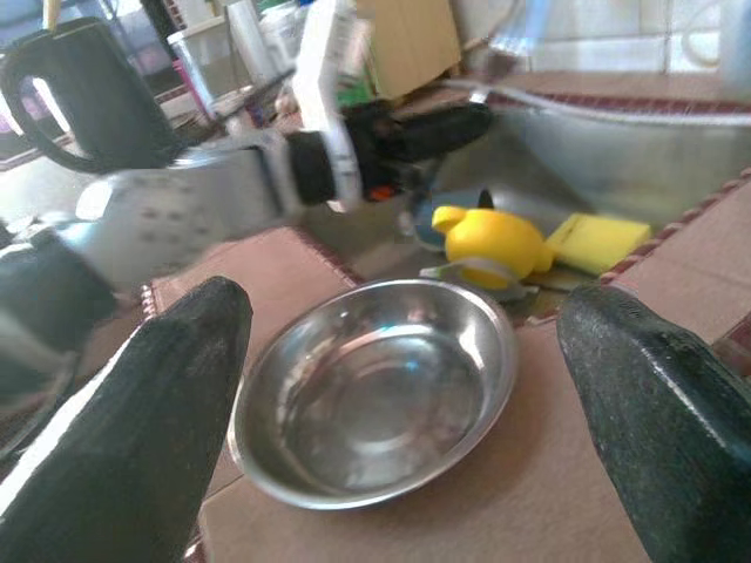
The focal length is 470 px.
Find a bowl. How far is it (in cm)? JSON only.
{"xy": [377, 398], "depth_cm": 25.3}
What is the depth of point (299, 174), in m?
0.281
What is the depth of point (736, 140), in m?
0.359
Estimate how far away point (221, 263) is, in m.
0.466
